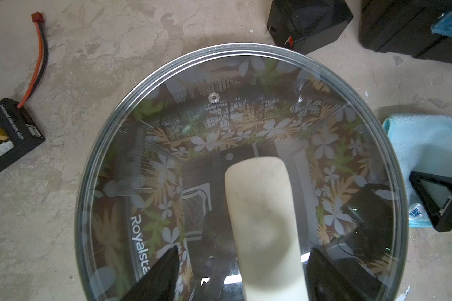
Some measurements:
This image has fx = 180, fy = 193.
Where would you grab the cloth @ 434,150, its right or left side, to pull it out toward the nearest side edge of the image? Right.
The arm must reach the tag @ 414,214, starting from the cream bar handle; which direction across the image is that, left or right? Right.
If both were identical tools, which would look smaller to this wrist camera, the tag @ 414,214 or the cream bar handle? The tag.
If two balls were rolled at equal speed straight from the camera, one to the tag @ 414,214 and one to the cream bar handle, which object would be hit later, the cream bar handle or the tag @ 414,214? The tag.
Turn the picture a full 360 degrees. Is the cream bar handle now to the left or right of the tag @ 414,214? Left.
